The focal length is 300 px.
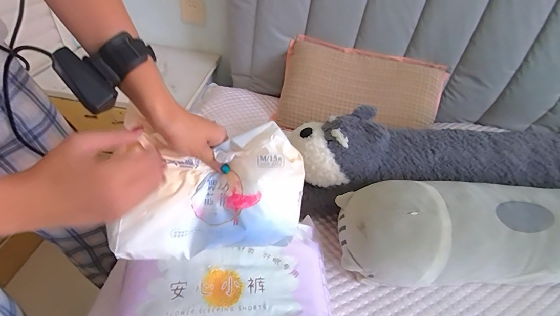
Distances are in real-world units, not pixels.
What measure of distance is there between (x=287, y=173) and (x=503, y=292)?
0.50 meters

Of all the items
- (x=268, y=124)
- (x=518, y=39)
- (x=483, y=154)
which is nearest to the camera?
(x=268, y=124)

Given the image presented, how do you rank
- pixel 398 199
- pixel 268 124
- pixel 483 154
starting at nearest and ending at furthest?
pixel 268 124, pixel 398 199, pixel 483 154

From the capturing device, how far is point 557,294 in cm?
55.2

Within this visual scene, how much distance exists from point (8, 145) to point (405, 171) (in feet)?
2.14

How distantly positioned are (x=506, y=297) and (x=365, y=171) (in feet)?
1.12

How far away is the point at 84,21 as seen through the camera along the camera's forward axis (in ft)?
1.02

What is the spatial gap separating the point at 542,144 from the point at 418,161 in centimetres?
29.6

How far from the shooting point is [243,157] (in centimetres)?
38.2

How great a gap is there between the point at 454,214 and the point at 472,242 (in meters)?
0.05

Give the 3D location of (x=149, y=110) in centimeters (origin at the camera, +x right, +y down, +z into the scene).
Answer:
(-15.2, -5.6, 34.5)

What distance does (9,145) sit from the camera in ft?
1.30

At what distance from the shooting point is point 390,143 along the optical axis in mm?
623

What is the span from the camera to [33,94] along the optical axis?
424mm

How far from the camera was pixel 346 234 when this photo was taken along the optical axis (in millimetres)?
496

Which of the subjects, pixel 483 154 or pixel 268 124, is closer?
pixel 268 124

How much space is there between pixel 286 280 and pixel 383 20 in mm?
734

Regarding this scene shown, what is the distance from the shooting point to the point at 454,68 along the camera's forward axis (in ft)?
2.78

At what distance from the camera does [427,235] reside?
0.45 metres

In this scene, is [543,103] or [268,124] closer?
[268,124]

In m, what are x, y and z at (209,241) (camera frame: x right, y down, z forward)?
(-0.093, 0.110, 0.390)

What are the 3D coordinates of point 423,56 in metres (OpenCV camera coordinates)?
(0.404, -0.286, 0.847)
